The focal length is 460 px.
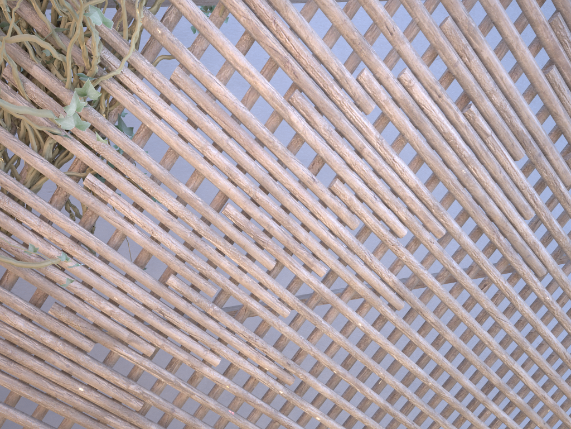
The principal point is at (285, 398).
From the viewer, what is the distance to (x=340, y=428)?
155 cm

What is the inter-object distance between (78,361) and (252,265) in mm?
539

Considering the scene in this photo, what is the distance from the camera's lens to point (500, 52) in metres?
1.29

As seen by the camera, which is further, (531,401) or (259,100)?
(259,100)

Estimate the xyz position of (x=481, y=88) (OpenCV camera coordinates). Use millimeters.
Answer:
(537, -851, 1258)

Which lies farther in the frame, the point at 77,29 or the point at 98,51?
the point at 98,51

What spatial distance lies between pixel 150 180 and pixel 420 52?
195 cm

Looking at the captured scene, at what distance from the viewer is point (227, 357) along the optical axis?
1.35m

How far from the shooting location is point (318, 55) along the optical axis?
112 centimetres

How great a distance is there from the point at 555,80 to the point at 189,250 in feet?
3.76

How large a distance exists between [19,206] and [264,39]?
0.69 meters

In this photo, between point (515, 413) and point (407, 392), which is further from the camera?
point (515, 413)

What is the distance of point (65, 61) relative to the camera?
3.21 ft

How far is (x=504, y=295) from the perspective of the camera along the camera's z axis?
155 centimetres

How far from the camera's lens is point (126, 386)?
1298 millimetres

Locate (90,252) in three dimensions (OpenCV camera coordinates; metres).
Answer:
(-0.49, -0.37, 1.16)

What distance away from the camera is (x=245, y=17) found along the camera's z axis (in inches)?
41.3

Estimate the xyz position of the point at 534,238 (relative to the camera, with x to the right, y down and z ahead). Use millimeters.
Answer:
(801, -517, 1476)

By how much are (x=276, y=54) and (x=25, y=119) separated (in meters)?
0.59

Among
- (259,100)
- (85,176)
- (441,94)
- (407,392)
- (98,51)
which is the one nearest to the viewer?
(98,51)

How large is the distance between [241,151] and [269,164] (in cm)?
8

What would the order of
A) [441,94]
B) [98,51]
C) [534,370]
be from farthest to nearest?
[534,370] → [441,94] → [98,51]

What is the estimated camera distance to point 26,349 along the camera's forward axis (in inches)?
47.1
